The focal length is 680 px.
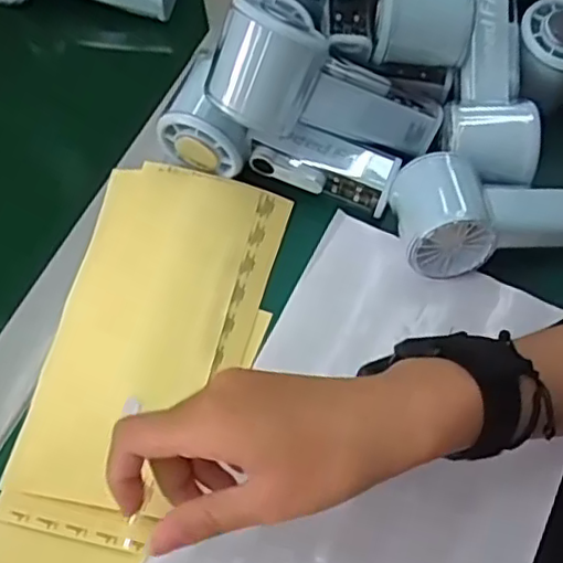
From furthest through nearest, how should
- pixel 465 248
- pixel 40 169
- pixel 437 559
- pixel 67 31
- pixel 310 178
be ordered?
pixel 40 169 → pixel 67 31 → pixel 310 178 → pixel 465 248 → pixel 437 559

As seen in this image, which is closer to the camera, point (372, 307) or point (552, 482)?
point (552, 482)

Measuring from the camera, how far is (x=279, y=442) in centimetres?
28.0

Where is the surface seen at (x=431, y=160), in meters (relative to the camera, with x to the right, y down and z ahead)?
(0.092, -0.073, 0.419)

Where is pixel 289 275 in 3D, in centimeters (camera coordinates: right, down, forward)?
(0.7, -0.3, 46.1)

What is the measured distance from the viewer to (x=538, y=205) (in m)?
0.433

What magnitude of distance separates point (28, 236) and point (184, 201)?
0.456 metres

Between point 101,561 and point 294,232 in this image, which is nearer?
point 101,561

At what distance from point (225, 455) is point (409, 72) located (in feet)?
1.012

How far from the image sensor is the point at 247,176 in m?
0.476

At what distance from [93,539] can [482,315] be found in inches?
10.61

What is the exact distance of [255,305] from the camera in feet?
1.463

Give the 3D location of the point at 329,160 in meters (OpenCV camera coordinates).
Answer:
(0.033, -0.079, 0.467)

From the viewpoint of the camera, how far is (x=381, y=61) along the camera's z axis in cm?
45.2

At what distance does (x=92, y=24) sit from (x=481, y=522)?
0.468 metres

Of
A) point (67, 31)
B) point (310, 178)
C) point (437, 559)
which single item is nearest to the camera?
point (437, 559)

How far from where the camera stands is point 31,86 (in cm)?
73.5

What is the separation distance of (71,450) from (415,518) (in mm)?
199

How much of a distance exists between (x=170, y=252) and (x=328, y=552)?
0.212 meters

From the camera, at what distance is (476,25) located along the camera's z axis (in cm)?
45.5

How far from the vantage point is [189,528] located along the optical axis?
29.2cm

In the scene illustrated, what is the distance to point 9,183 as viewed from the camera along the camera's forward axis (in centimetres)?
82.4

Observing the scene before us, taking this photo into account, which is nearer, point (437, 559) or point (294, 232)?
point (437, 559)
